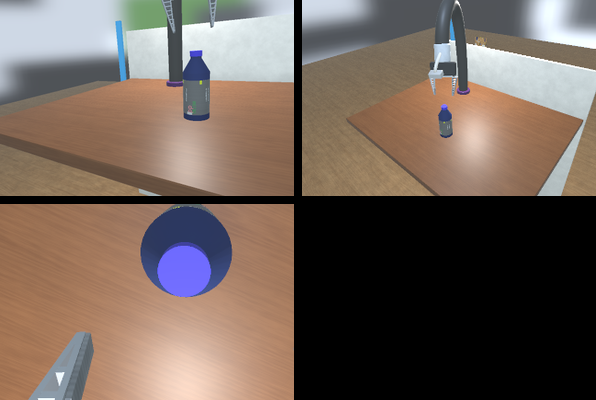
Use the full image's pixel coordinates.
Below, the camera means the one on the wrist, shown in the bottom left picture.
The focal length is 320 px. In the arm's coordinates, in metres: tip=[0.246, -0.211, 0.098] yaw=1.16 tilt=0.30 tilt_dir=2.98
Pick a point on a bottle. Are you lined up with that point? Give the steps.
Bottle: at (186, 258)
Spot straight below the gripper: (192, 286)
Offset right in the picture ≈ -0.003 m
Offset up in the picture ≈ 0.025 m
Picture right, in the arm's axes = (cos(yaw), sin(yaw)) = (cos(1.16), sin(1.16)) = (0.399, 0.917)
Picture up, in the arm's axes = (-sin(yaw), cos(yaw)) = (-0.917, 0.399)
Move = offset right · picture right + offset up · picture up = -0.003 · (0.399, 0.917) + 0.025 · (-0.917, 0.399) = (-0.024, 0.007) m
New position = tip + move = (0.246, -0.211) + (-0.024, 0.007) = (0.222, -0.204) m
Length of the move = √((-0.024)² + 0.007²) = 0.025 m
Lined up (within 0.02 m)? 0.025 ≥ 0.02, so no
